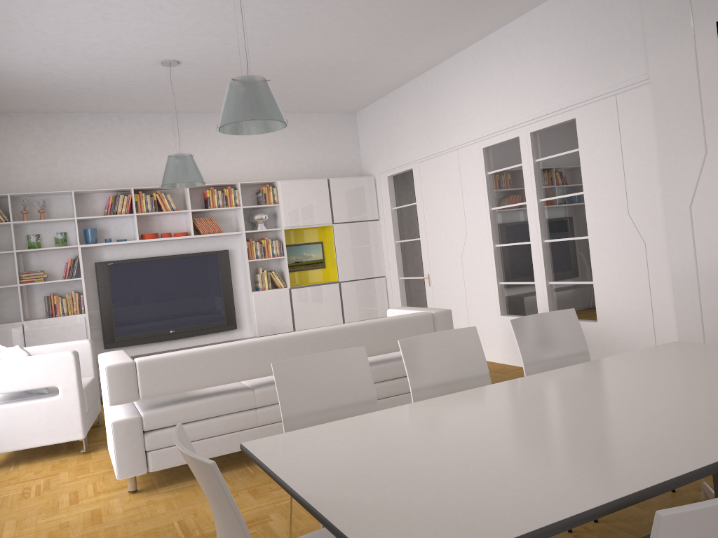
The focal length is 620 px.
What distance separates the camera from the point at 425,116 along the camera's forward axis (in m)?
7.71

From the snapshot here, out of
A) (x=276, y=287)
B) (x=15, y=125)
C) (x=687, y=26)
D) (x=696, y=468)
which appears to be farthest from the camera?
(x=276, y=287)

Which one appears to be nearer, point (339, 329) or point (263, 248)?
point (339, 329)

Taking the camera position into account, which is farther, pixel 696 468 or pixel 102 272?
pixel 102 272

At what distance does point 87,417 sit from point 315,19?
3.98m

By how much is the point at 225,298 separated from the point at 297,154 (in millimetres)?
2337

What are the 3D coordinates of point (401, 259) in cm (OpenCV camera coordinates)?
(60, 5, 878)

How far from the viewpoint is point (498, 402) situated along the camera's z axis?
2496mm

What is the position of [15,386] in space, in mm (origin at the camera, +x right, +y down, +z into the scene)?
(-2694, 1024, 4880)

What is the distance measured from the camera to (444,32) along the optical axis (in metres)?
6.27

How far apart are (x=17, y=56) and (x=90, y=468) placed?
12.2 ft

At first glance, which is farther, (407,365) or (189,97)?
(189,97)

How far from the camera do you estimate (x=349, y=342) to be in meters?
4.61

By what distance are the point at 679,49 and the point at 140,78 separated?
5174mm

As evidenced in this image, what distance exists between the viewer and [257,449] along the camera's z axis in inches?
87.3

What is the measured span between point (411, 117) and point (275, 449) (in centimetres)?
639

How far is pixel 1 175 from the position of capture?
7.36 m

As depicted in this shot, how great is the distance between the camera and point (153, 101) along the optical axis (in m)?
7.63

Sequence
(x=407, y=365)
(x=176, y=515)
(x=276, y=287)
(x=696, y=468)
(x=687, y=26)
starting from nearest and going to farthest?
(x=696, y=468) → (x=407, y=365) → (x=176, y=515) → (x=687, y=26) → (x=276, y=287)

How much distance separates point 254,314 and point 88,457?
350 centimetres

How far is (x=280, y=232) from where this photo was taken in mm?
8529

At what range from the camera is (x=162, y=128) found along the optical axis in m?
8.18

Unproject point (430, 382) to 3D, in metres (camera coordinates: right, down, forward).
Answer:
(0.36, 0.63, 3.10)
